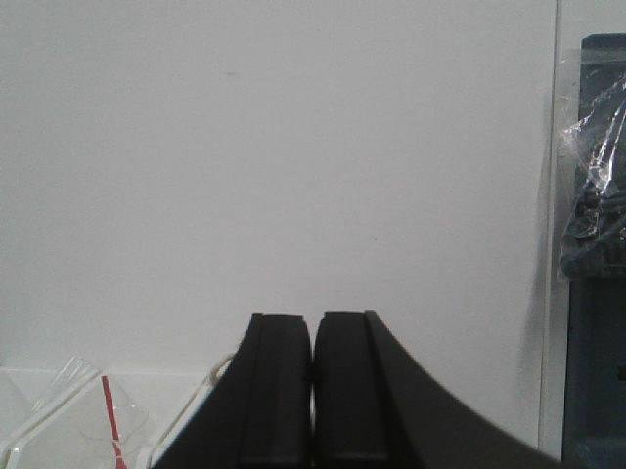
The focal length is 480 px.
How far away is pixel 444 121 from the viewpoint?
62.2 centimetres

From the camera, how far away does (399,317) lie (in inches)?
25.50

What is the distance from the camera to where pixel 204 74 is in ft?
2.135

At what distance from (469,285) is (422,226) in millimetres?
100

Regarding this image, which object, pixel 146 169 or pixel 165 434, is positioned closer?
pixel 165 434

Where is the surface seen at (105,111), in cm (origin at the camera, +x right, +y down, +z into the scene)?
(-28.5, -14.5, 66.6)

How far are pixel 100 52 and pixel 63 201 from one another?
21.3cm

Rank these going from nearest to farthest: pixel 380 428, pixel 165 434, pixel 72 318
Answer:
pixel 380 428, pixel 165 434, pixel 72 318

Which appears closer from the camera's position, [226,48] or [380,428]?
[380,428]

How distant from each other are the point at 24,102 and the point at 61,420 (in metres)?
0.428

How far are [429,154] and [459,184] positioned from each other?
54 millimetres

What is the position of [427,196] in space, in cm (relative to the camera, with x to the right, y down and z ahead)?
(15.1, -2.7, 63.1)

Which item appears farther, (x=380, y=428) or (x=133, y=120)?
(x=133, y=120)

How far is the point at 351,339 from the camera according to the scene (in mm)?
102

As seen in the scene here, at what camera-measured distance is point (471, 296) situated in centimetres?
63.4

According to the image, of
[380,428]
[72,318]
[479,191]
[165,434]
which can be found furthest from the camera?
[72,318]

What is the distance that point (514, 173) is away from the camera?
616 millimetres

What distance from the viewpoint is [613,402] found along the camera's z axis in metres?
0.599

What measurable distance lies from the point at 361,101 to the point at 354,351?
0.566 m

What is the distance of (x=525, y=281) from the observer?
0.624 meters

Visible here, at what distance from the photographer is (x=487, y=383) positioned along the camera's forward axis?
2.110ft

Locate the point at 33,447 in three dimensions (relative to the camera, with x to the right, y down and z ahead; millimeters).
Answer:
(-311, 258, 540)

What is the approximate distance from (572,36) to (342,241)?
0.380m
